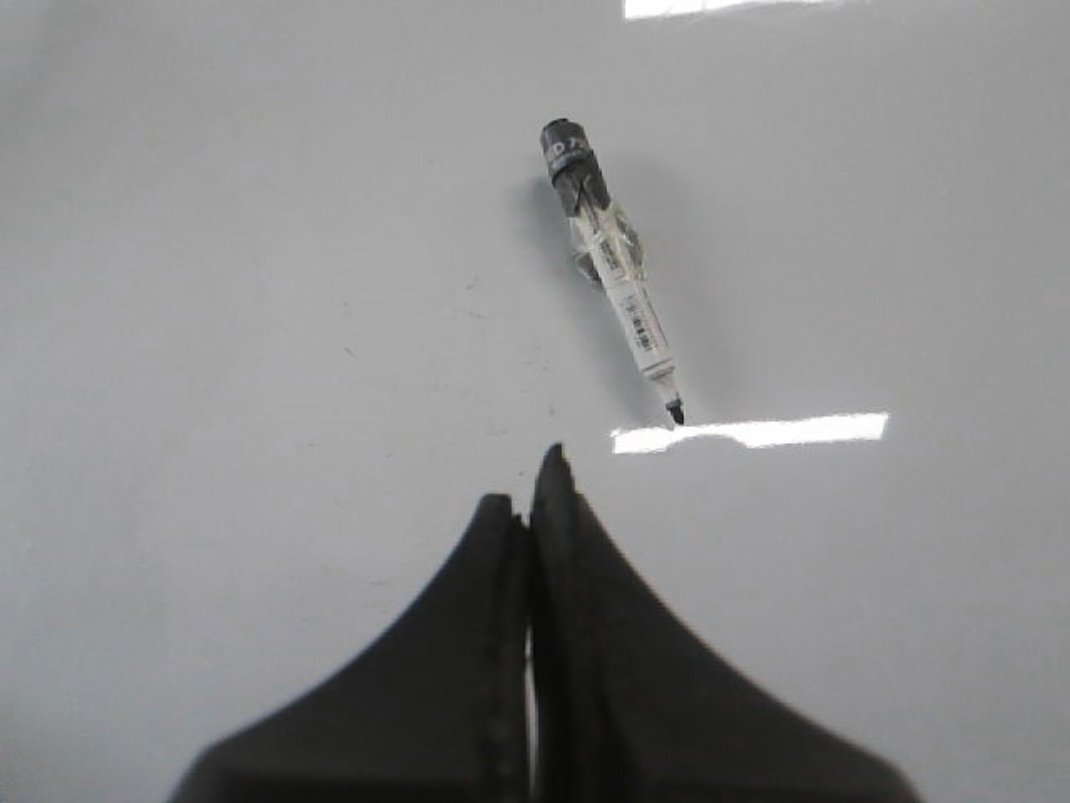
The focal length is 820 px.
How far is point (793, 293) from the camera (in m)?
0.36
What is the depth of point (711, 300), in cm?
35.7
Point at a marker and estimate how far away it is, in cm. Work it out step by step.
Position in the image: (607, 246)
Endpoints: (545, 128), (680, 397)
Apparent size = √((680 - 545)² + (397 - 128)²) = 301 px
Real size ≈ 12.6 cm
Depth = focal length × real size / apparent size = 820 × 12.6 / 301 = 34.3 cm
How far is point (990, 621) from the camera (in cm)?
33.2
